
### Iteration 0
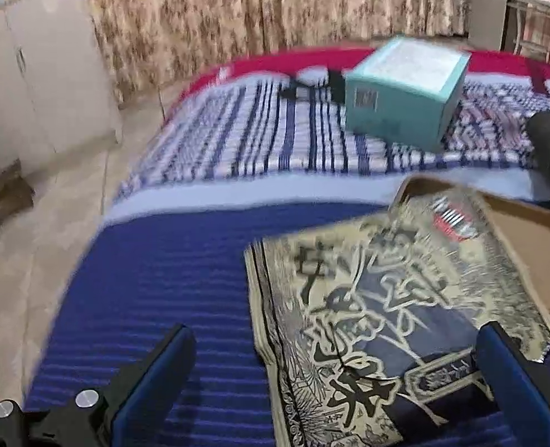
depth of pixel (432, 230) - 136 millimeters.

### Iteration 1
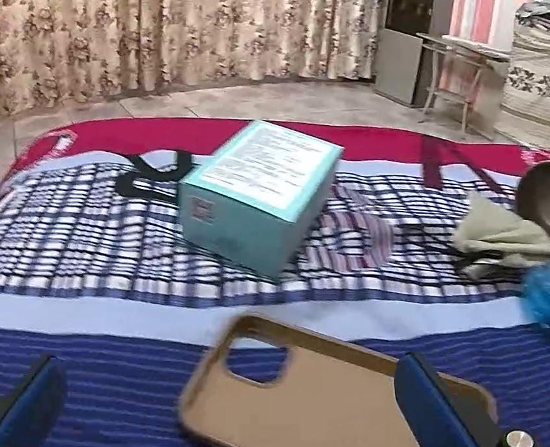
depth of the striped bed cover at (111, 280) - 210 millimeters.
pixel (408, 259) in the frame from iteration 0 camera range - 128 millimeters.
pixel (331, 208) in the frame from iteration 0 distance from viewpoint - 184 millimeters.
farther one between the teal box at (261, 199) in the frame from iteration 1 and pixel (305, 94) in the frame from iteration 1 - Pixel (305, 94) in the frame from iteration 1.
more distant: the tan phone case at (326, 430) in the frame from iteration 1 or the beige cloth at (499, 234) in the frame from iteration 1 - The beige cloth.
